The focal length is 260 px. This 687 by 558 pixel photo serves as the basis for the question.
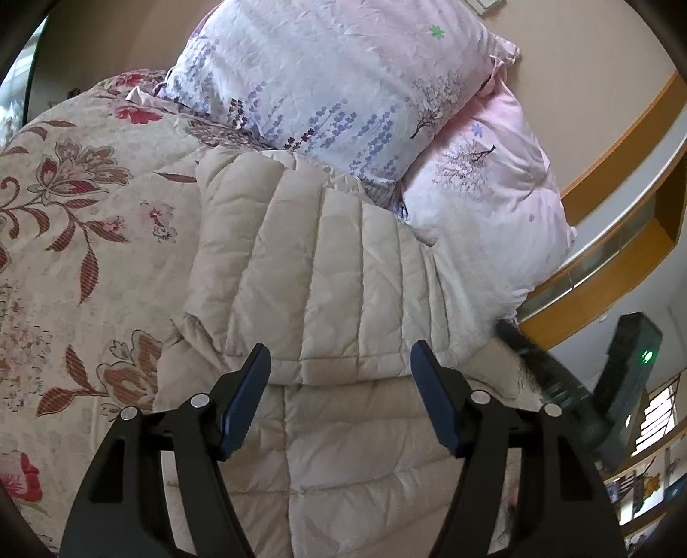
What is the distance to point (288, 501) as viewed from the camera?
0.336 feet

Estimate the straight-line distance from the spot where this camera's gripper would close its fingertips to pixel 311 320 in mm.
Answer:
36

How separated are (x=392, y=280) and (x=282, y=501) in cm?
17.9

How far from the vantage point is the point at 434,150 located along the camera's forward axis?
373 millimetres

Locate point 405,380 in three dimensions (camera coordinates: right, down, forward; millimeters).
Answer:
(55, 88, 214)

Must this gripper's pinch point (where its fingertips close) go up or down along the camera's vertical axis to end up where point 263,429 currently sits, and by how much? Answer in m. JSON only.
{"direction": "down", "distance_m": 0.048}

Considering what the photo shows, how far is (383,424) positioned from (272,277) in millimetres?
130

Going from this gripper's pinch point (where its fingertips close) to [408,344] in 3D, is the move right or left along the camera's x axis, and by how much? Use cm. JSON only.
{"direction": "right", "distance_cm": 5.4}

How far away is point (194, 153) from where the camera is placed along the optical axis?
22.6 cm

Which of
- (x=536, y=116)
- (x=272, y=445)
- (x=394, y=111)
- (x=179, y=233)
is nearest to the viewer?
(x=272, y=445)

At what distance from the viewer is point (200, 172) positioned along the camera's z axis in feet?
0.650

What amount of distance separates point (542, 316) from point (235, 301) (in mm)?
2059

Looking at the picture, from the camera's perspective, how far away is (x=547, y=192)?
1.404ft

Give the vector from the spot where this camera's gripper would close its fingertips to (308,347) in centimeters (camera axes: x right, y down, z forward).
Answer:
(-2.0, 0.5, 2.2)

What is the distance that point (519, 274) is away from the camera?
484 millimetres

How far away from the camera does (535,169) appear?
1.227 ft

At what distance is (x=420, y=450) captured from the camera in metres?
0.174

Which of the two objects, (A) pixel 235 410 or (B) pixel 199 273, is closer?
(A) pixel 235 410

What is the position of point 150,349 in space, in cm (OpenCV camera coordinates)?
(-11.1, 4.0, 12.0)

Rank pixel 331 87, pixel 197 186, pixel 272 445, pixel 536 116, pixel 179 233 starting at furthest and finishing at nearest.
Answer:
pixel 536 116, pixel 331 87, pixel 197 186, pixel 179 233, pixel 272 445

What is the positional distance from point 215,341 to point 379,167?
318mm

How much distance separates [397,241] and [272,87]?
0.789 feet

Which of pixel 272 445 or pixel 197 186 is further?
pixel 197 186

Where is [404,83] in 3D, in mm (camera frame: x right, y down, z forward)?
(82, -258, 269)

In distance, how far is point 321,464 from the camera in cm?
12.8

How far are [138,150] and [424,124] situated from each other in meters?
0.359

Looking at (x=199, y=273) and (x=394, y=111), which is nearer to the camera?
(x=199, y=273)
